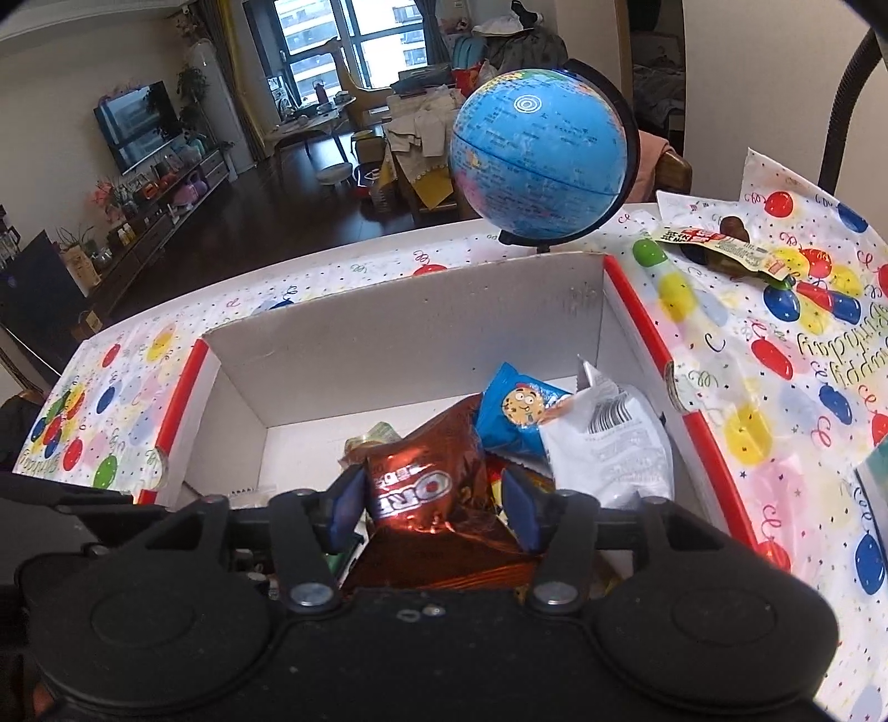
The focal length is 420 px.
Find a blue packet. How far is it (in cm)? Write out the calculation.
Pixel: (516, 399)
Edge pixels: (504, 452), (531, 377)
Size in the image = √((531 − 504)² + (452 − 377)²) = 80 px
Actual size ≈ 5.1 cm
Distance from the camera = focal length × actual size ÷ size in the image = 420 × 5.1 ÷ 80 = 26.8 cm
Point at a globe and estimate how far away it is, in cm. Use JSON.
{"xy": [538, 144], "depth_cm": 22.6}
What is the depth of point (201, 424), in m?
0.236
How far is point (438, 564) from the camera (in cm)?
12.0
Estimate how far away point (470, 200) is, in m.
0.293
